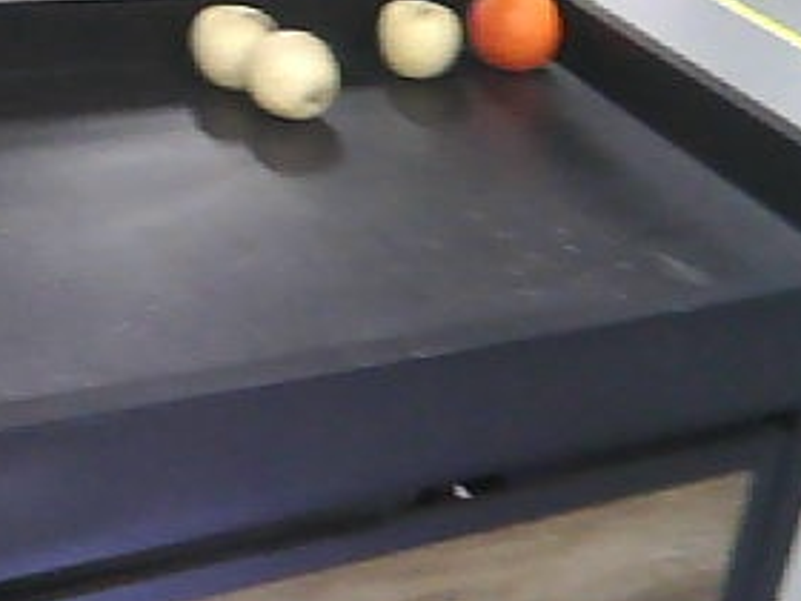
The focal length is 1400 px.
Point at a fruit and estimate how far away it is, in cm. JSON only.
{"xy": [296, 78], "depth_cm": 126.9}
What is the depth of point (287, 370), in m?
0.82
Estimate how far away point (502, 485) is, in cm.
105.2
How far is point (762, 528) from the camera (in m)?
1.22
